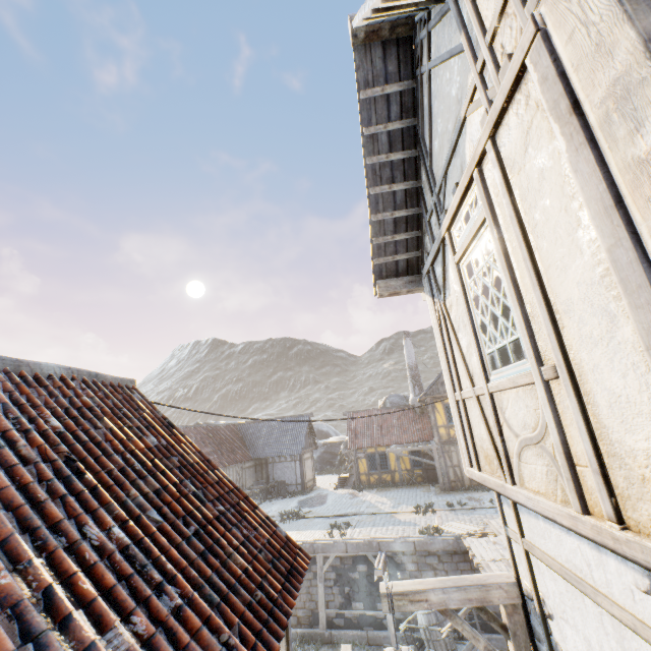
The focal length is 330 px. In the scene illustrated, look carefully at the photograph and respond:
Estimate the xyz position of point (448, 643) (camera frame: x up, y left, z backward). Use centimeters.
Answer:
(-1019, -393, -1044)

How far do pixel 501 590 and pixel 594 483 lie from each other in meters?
2.59

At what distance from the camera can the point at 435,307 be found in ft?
15.5

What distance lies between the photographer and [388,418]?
27203mm

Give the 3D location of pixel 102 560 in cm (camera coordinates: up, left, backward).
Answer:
(-184, 174, -254)

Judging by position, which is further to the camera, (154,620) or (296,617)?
(296,617)

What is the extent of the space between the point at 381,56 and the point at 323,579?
17.2 meters

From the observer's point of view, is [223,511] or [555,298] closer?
[555,298]

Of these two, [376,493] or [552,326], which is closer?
[552,326]

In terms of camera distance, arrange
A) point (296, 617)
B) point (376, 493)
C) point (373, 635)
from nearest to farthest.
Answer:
point (373, 635) < point (296, 617) < point (376, 493)

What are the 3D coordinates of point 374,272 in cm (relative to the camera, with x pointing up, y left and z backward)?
(94, -86, -570)

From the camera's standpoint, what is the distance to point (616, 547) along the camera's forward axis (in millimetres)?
1794

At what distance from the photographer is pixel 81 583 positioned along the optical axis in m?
2.22

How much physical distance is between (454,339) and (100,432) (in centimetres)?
454

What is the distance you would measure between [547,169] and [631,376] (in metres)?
1.29

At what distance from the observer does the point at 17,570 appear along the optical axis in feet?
6.79

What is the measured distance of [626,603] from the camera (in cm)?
212

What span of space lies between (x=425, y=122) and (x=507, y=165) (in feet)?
8.56

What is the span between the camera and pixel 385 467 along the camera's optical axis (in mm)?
25062

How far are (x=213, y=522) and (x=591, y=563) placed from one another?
372 cm

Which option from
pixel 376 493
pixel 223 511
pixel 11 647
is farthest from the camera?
pixel 376 493

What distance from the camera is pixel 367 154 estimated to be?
16.3 ft

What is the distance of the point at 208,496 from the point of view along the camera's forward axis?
14.4 feet
